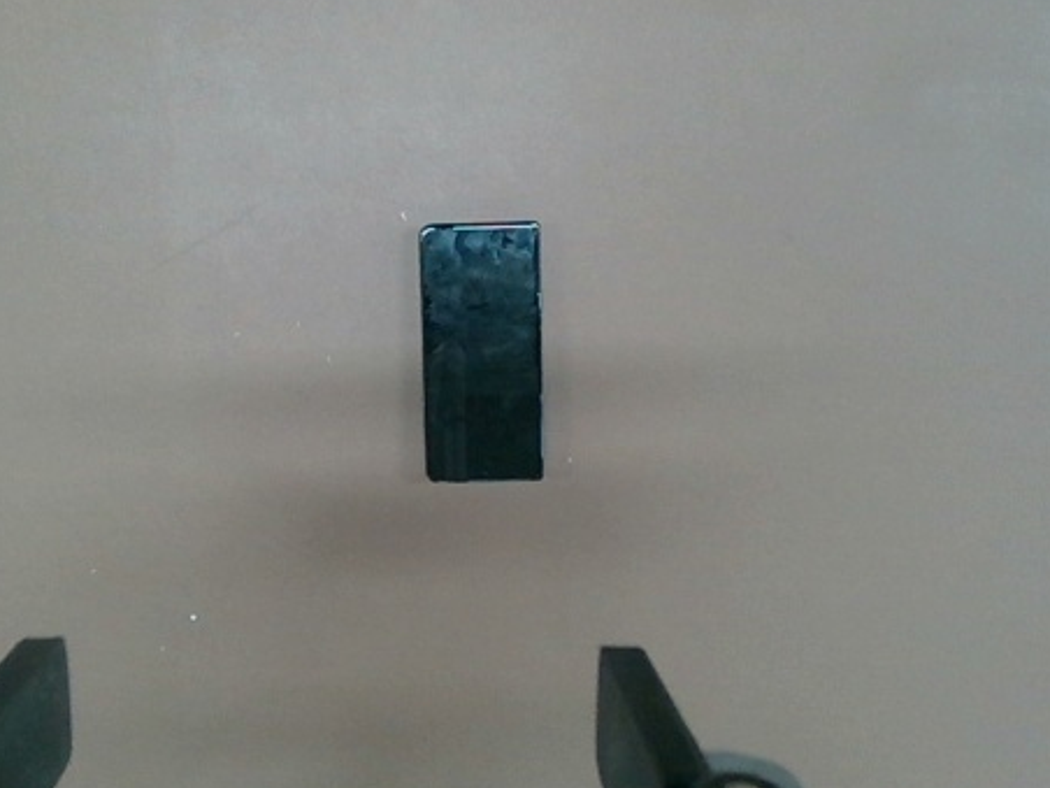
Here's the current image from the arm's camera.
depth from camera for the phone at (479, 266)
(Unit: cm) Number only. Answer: 54
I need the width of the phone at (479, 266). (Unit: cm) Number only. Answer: 7
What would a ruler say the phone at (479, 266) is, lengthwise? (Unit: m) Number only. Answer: 0.15
